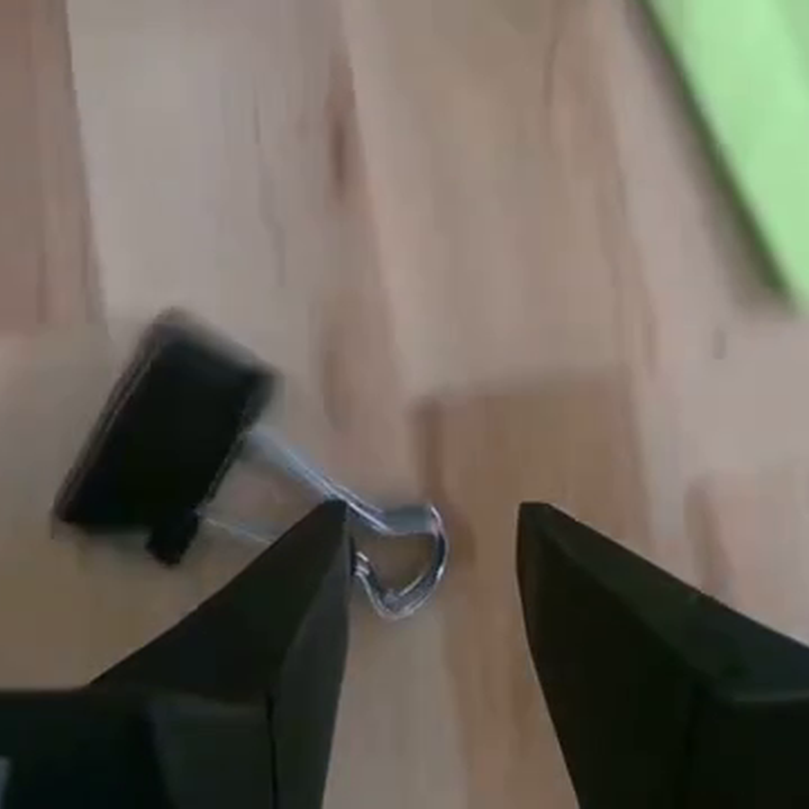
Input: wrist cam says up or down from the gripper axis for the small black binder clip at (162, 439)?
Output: Shift up.
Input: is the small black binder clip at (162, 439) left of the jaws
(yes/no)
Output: yes
